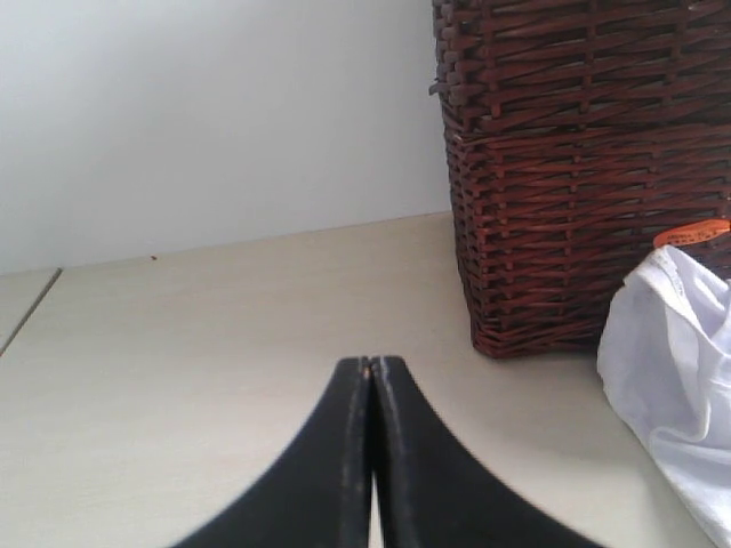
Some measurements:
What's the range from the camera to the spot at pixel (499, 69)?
33.3 centimeters
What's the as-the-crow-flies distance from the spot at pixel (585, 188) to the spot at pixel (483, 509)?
34.7 centimeters
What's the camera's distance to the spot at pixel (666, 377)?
36.6 centimeters
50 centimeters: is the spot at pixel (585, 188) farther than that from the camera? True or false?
false
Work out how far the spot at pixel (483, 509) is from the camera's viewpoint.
6.5 centimeters
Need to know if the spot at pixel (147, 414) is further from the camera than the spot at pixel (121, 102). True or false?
false
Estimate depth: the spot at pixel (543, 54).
32.7 centimeters
